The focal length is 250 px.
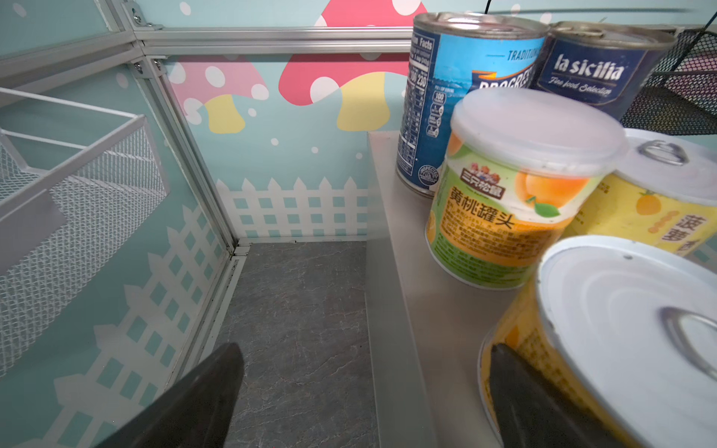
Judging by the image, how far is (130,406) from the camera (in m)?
0.394

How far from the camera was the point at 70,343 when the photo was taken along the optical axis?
12.23 inches

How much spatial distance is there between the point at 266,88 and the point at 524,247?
0.482m

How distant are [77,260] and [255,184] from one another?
0.421 m

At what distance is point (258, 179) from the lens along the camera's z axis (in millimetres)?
578

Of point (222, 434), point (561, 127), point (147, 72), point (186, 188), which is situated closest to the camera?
point (222, 434)

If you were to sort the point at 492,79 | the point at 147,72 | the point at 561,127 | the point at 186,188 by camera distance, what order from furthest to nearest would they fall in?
1. the point at 186,188
2. the point at 147,72
3. the point at 492,79
4. the point at 561,127

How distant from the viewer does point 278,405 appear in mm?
404

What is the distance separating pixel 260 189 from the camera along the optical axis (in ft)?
1.955

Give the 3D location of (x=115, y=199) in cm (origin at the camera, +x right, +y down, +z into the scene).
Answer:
(-20.3, -1.3, 20.4)

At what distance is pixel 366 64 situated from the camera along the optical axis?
1.454 feet

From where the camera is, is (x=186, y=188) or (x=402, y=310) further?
(x=186, y=188)

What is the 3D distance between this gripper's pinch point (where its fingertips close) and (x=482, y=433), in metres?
0.062

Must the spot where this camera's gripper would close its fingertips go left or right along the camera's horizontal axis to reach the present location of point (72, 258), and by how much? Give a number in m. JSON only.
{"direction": "left", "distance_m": 0.203}

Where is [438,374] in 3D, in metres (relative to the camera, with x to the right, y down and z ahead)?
(0.036, 0.071, 0.120)

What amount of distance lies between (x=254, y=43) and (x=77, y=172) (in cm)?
31.7

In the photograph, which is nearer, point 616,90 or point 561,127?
point 561,127

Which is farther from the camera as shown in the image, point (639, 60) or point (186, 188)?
point (186, 188)

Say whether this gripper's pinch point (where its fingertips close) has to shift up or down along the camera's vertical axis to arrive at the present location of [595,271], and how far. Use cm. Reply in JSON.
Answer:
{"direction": "up", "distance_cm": 3.2}

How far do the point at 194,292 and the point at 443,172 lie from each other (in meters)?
0.609

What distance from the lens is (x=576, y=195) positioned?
0.109 meters

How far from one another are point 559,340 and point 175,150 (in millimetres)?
612

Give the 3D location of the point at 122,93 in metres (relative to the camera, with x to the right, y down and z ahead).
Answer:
(-0.368, -0.174, 0.382)

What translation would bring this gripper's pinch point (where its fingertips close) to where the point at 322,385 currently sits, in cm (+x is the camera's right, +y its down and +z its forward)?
(-6.9, 21.8, 33.0)

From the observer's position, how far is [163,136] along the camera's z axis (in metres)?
0.454

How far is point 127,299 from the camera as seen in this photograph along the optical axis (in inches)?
15.29

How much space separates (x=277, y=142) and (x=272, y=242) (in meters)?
0.263
